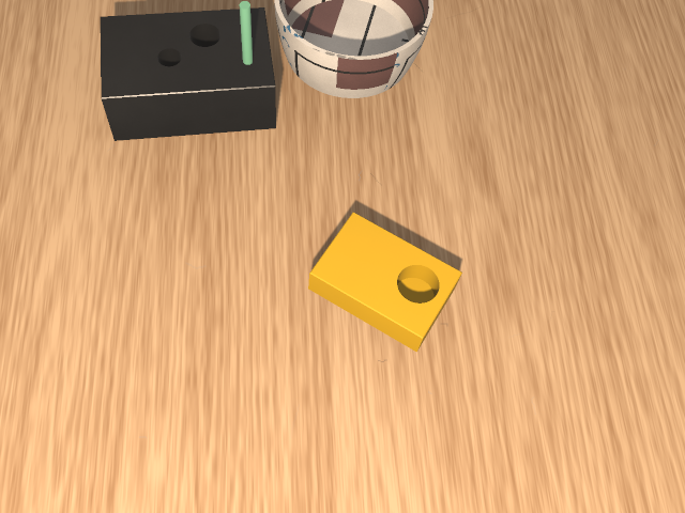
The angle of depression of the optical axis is 62°.
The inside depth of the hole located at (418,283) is 14 mm.
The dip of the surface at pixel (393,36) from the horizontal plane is 0°.
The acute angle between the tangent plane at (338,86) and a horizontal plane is 78°.
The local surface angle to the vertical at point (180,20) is 90°.
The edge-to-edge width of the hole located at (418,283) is 21 mm.
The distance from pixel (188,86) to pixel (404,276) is 146 mm.
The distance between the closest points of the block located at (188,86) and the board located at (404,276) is 75 mm.
